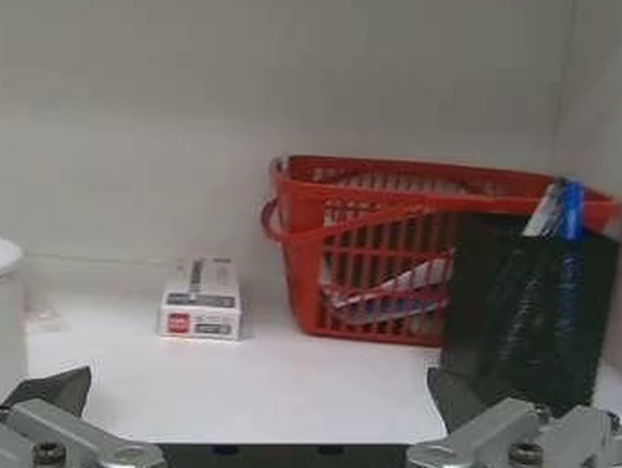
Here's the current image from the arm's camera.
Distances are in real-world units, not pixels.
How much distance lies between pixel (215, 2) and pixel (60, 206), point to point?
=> Straight line: 238 mm.
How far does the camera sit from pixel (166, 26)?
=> Around 629 mm.
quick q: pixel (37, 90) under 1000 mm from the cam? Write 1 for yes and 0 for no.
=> 1
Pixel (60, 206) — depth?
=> Close to 660 mm.
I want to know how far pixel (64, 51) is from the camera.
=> About 628 mm.
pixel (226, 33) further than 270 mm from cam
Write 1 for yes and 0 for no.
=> 1
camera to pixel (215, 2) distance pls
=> Close to 627 mm.
